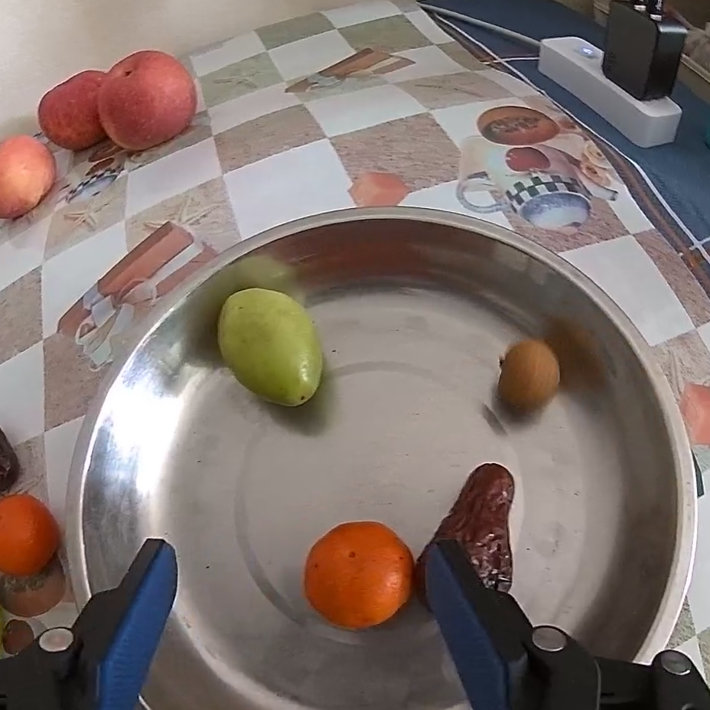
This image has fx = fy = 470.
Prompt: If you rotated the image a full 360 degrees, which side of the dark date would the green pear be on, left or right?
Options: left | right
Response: left

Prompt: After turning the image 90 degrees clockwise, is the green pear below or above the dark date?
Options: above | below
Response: above

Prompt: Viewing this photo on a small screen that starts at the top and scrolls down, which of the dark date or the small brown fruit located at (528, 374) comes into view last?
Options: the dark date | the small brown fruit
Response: the dark date

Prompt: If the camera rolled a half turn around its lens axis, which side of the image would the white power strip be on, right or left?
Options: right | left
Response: left

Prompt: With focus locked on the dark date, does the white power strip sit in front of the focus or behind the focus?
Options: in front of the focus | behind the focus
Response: behind the focus

